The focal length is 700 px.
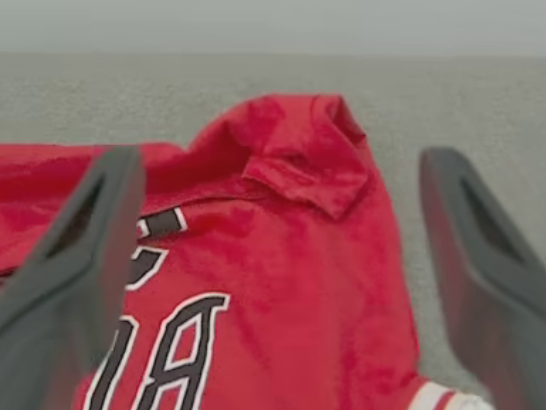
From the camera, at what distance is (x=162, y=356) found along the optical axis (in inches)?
11.11

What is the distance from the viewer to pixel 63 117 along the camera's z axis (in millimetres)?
425

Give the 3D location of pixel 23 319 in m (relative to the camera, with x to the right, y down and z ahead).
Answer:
(-0.027, 0.012, 0.078)

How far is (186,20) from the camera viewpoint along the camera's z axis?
65.3 centimetres

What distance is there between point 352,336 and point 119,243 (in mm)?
199

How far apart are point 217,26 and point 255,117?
34.9 cm

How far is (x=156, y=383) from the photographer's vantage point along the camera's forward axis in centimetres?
27.4

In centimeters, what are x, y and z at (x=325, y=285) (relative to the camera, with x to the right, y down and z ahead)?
(2.2, 3.3, 29.7)

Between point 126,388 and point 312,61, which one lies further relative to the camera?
point 312,61

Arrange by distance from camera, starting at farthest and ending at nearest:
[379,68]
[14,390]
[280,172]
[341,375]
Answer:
[379,68], [280,172], [341,375], [14,390]

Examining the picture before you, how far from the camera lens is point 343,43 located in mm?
649

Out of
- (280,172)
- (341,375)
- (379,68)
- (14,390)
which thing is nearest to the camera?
(14,390)

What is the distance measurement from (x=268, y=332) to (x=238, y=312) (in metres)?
0.016

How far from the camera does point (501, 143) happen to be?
38.2 centimetres

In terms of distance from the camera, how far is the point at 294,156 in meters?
0.332

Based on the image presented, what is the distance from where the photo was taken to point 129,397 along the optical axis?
27.0cm

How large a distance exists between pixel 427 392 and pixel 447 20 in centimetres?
44.8

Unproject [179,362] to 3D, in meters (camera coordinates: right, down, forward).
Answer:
(-0.037, 0.061, 0.280)

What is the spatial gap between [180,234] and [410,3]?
38.9 cm

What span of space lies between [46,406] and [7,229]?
0.864 ft

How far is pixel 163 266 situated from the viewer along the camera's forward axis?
316 millimetres

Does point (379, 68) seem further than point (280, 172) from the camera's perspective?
Yes
